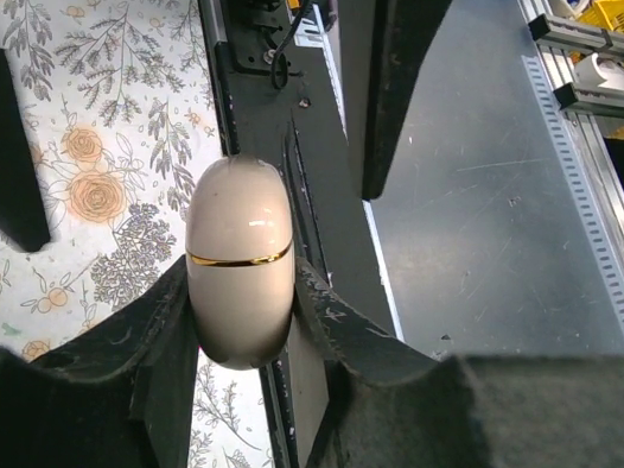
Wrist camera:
Question: What width must the gripper clear to close on the cream earbud @ [239, 231] (millimetres)?
Answer: 22 millimetres

Question: What's the z-distance of the cream earbud @ [239, 231] from the camera (millimetres)?
Answer: 103 millimetres

Question: Let me know the length of the cream earbud @ [239, 231]. [millimetres]
Answer: 46 millimetres

